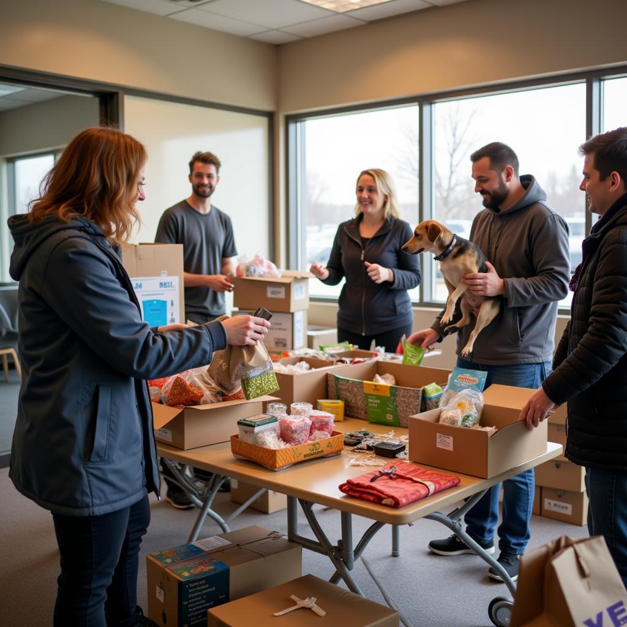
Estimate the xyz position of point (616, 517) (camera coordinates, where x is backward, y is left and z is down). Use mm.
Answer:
(-1889, -795, 535)

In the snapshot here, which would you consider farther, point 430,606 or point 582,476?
point 582,476

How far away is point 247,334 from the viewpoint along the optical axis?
196 centimetres

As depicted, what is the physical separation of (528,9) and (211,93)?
236 cm

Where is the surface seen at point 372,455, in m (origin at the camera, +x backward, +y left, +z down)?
(-2.20, -0.18, 0.43)

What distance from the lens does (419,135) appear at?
529cm

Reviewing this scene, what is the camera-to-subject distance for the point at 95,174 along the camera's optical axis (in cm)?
171

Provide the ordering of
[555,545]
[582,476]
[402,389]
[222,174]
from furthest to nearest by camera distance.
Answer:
1. [222,174]
2. [582,476]
3. [402,389]
4. [555,545]

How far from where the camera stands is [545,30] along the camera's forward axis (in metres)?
4.46

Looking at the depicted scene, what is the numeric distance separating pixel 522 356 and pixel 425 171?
284cm

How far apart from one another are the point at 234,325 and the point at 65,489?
1.96ft

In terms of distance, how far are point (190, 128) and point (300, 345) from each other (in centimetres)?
230

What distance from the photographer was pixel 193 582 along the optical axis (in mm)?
2025

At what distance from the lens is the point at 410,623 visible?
2.54 metres

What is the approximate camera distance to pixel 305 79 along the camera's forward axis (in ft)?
19.2

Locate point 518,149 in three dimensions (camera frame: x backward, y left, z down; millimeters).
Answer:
(-4828, -1375, -1099)

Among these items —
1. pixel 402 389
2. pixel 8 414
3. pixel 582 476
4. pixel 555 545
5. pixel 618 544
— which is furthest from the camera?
pixel 8 414

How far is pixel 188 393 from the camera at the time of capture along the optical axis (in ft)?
7.32

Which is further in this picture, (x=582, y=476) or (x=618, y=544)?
(x=582, y=476)

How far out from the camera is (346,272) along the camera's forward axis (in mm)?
3939

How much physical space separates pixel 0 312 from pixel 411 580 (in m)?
3.02

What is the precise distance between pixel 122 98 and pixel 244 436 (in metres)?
3.56

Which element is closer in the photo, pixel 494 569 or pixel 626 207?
pixel 626 207
